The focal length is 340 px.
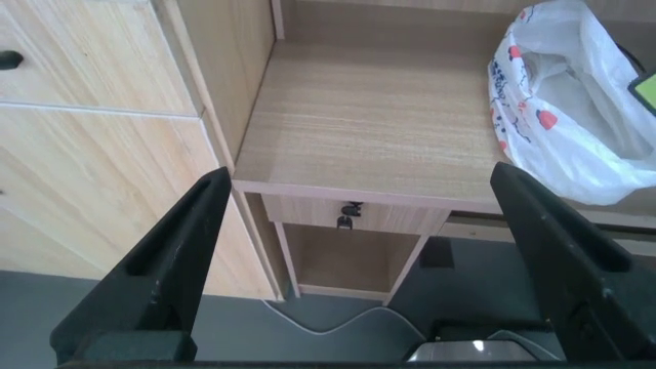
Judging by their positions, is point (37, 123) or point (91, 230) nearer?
point (37, 123)

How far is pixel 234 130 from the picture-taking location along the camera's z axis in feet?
1.497

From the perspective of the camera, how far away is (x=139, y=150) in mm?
428

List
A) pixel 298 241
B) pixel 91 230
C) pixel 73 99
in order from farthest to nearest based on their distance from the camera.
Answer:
1. pixel 298 241
2. pixel 91 230
3. pixel 73 99

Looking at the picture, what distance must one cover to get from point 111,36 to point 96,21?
1.4cm

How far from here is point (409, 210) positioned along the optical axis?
0.508 metres

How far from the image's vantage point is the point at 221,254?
28.08 inches

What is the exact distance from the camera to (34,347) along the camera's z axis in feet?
3.203

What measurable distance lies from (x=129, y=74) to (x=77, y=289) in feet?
3.520

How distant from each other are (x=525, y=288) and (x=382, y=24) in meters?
0.946

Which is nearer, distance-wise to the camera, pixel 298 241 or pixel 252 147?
pixel 252 147

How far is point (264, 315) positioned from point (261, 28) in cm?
82.1

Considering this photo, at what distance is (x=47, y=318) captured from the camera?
40.55 inches

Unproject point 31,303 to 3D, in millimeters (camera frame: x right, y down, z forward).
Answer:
(-933, 353, 1054)

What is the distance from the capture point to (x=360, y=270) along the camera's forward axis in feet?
3.271

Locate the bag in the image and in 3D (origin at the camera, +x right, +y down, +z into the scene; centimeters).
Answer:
(574, 103), at (39.9, -14.4, 54.5)

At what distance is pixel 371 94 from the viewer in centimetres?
55.0

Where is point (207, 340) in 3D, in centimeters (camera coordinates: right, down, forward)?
(-35.7, 44.2, 99.5)
